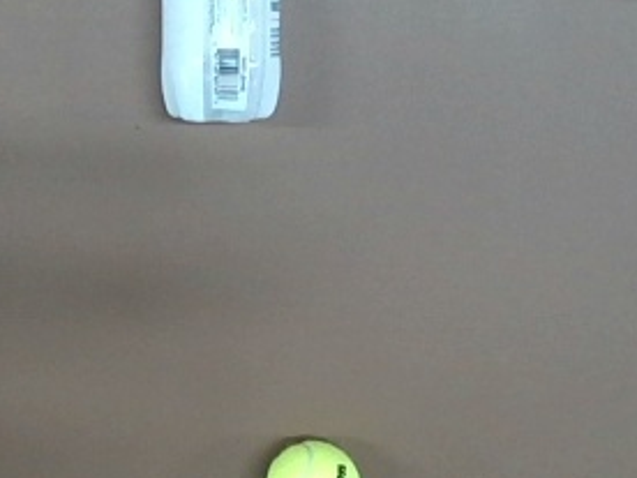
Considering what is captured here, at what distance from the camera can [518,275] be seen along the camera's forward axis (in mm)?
648

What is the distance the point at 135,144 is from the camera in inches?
23.87

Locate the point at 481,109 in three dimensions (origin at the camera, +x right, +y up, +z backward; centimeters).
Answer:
(11.0, 8.9, -61.6)

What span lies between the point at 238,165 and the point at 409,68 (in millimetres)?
133

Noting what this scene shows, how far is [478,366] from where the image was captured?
664 millimetres

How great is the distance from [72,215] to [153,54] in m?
0.127

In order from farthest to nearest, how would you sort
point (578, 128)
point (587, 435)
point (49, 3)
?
point (587, 435) → point (578, 128) → point (49, 3)

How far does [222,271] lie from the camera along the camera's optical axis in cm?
63.4

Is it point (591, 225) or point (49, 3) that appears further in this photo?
point (591, 225)

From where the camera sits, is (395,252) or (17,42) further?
(395,252)

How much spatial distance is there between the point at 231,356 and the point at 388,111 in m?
0.208

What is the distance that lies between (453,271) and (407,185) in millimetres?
71

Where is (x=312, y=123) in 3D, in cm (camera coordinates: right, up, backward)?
(-0.5, 8.0, -61.1)

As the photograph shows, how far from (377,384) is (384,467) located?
0.219ft

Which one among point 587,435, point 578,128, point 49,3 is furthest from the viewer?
point 587,435

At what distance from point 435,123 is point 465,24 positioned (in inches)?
2.73

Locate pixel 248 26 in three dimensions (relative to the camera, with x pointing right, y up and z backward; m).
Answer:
(-0.042, 0.127, -0.526)

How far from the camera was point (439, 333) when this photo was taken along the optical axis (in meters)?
0.655

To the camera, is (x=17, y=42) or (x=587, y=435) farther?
(x=587, y=435)

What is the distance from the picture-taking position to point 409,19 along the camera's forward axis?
59.7cm

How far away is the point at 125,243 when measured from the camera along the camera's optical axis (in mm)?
624

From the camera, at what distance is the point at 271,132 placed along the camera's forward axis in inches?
24.03

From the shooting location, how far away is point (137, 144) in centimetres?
60.6
